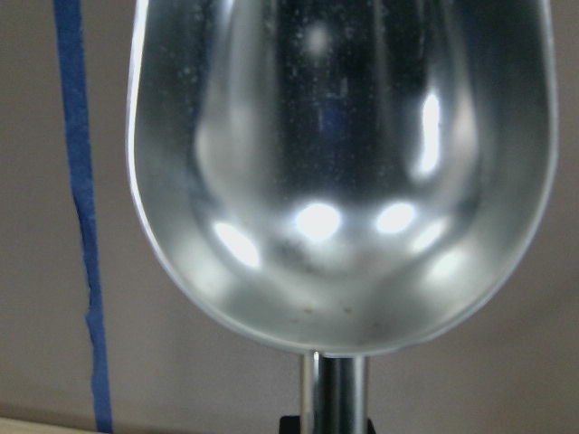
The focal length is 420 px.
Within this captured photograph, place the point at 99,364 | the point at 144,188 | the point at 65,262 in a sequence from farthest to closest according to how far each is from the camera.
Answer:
the point at 99,364, the point at 65,262, the point at 144,188

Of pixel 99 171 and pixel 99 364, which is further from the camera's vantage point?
pixel 99 364

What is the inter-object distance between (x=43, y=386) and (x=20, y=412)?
30 mm

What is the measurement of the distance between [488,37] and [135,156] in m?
0.114

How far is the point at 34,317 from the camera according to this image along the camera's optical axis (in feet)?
0.672

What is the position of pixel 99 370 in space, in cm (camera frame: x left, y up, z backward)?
(10.0, -8.1, -21.8)

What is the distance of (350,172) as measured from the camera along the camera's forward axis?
13.1cm

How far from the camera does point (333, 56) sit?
0.128 meters

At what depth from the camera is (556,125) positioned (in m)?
0.144

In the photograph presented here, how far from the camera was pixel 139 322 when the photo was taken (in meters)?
0.202

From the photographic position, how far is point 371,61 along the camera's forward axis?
0.128m

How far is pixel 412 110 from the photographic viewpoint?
13.1cm

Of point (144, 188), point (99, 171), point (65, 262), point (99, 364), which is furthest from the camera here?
point (99, 364)

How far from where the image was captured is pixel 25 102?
15.8cm

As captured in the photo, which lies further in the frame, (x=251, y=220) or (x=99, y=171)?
(x=99, y=171)

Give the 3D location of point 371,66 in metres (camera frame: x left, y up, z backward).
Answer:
(-0.025, 0.046, -0.128)

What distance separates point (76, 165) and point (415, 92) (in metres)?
0.132

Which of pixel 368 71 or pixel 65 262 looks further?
pixel 65 262

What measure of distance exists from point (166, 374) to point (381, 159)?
0.161 metres

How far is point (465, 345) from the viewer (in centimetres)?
19.5

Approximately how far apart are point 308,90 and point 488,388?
0.564 ft

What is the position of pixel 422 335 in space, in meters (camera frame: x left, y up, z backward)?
(-0.037, -0.034, -0.117)

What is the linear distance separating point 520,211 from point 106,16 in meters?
0.153
